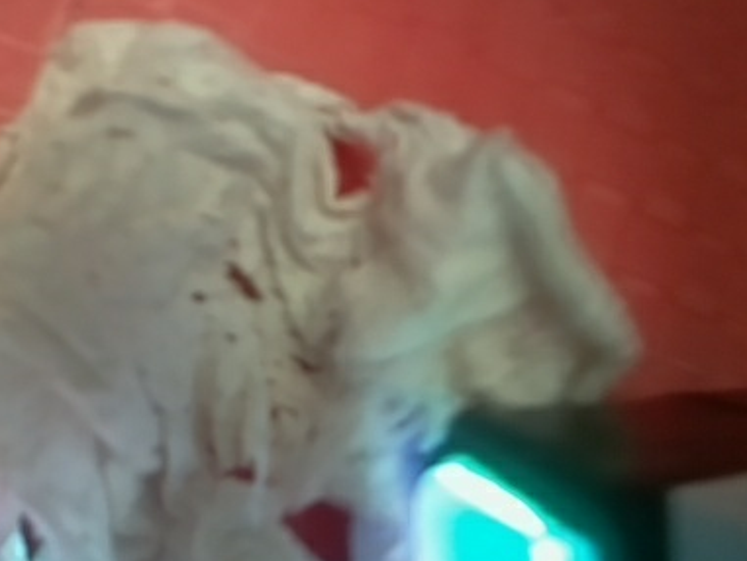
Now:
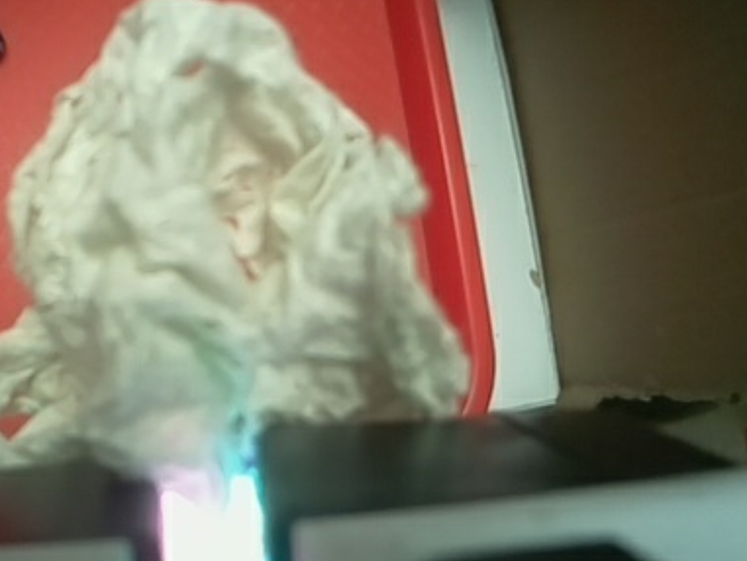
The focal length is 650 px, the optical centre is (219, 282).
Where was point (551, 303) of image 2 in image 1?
out of view
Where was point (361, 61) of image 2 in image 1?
out of view
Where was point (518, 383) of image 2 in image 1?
out of view
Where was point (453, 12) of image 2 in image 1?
out of view
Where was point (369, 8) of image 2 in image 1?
out of view
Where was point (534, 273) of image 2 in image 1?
out of view
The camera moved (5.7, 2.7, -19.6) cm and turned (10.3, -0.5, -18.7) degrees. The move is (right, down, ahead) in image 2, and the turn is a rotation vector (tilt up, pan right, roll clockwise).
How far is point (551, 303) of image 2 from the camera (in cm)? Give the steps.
Same point in image 1: out of view, so can't triangulate
Depth ≈ 33.8 cm
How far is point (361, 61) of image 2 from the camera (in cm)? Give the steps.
Same point in image 1: out of view, so can't triangulate
Depth ≈ 31.7 cm
